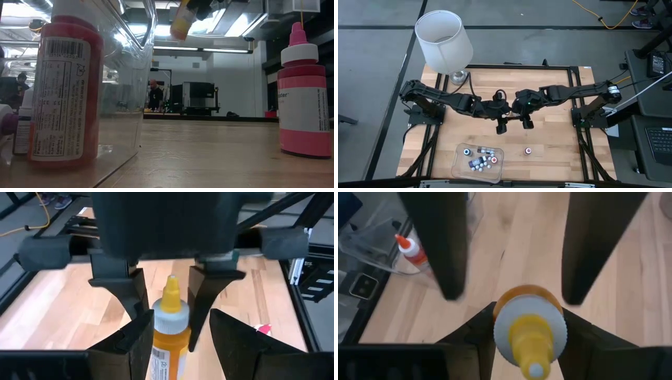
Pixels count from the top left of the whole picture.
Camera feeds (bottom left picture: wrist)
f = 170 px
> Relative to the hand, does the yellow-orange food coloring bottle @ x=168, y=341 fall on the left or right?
left
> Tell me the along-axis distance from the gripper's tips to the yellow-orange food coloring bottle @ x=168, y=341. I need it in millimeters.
7mm
